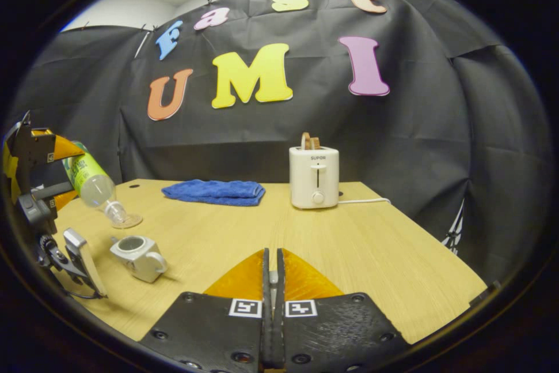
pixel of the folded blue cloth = (214, 191)
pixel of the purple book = purple book not visible
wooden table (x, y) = (367, 252)
